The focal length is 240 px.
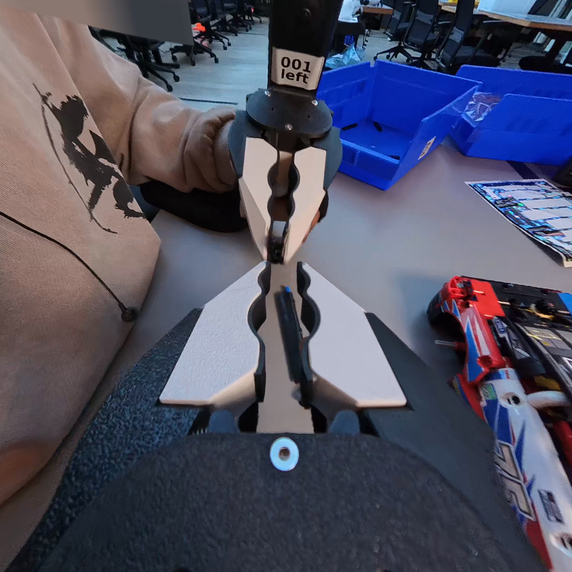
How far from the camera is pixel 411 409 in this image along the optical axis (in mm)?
62

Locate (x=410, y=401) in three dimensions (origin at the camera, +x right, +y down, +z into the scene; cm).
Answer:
(3.3, 3.1, 6.4)

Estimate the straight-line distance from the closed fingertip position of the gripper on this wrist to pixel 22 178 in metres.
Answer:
0.177

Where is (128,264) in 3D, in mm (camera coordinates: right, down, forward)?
(-145, -20, 221)

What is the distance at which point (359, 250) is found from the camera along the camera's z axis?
0.293 meters

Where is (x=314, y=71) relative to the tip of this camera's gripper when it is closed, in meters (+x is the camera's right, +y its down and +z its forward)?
(0.022, -0.155, 0.037)

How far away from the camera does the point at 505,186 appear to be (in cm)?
40.5

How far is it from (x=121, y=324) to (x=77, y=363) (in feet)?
0.133

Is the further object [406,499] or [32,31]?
[32,31]

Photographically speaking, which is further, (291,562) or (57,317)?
(57,317)

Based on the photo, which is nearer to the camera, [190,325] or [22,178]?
[190,325]

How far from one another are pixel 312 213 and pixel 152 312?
17.2 centimetres

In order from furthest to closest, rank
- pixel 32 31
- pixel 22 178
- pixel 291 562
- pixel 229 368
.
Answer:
1. pixel 32 31
2. pixel 22 178
3. pixel 229 368
4. pixel 291 562

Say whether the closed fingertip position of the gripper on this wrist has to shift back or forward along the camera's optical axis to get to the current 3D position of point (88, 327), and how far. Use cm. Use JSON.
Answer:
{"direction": "forward", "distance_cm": 2.4}

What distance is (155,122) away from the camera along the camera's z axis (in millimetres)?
291

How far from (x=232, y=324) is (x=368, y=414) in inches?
2.03

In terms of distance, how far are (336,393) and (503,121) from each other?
0.591m

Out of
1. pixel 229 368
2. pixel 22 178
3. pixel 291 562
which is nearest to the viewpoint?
pixel 291 562

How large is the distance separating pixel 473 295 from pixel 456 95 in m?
0.471

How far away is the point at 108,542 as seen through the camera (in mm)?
39

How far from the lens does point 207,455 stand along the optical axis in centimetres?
4.9

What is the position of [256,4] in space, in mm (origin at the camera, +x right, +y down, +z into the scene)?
(-581, -5631, 4803)

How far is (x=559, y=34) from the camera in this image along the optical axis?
6.619 ft

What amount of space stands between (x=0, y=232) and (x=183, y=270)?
0.132 m

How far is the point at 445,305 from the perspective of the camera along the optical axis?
0.212m

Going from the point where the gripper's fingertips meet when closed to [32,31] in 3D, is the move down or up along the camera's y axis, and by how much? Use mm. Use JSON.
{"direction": "up", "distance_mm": 181}

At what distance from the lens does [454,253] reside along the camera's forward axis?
0.982 ft
